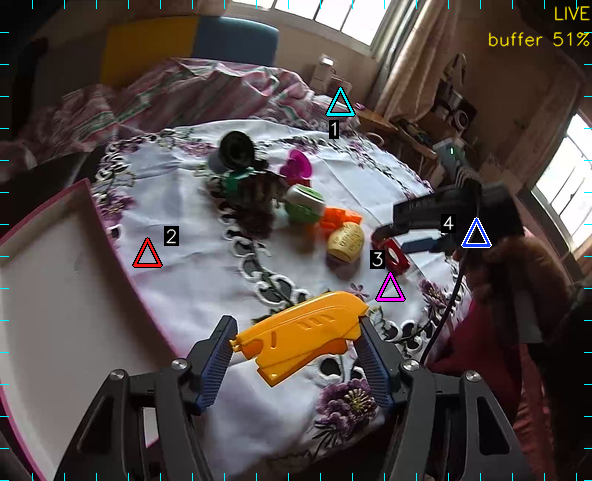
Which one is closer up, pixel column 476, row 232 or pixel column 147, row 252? pixel column 476, row 232
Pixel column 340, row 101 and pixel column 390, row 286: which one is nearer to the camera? pixel column 390, row 286
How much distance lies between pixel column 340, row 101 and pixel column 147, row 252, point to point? 145.5 cm
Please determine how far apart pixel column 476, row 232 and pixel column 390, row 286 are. 13.8 cm
